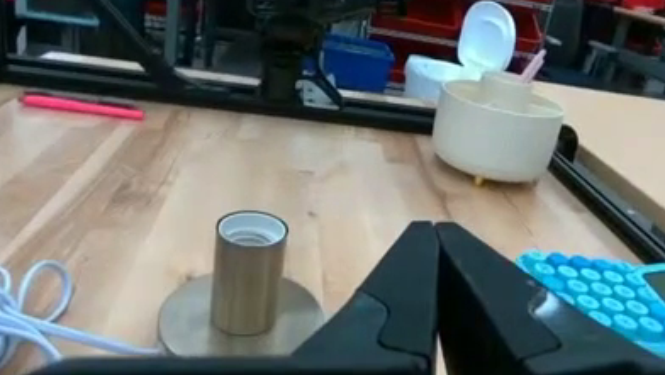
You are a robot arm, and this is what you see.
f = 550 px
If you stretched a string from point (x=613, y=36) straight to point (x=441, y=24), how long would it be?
about 174.9 cm
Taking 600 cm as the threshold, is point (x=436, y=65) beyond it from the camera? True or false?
false
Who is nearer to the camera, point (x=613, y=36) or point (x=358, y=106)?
point (x=358, y=106)
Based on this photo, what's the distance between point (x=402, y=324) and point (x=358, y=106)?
about 73.7 cm
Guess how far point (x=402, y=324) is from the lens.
about 6.5 cm
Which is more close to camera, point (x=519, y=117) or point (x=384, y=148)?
point (x=519, y=117)
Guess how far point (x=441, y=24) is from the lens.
about 313.7 cm
